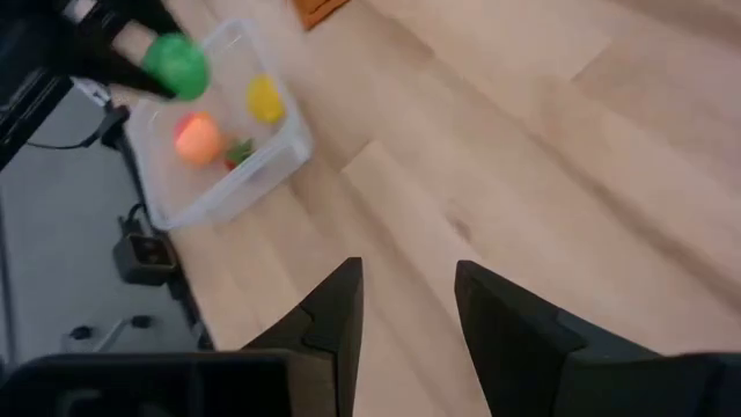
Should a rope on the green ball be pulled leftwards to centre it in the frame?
No
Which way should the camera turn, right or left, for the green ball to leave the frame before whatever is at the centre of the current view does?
Right
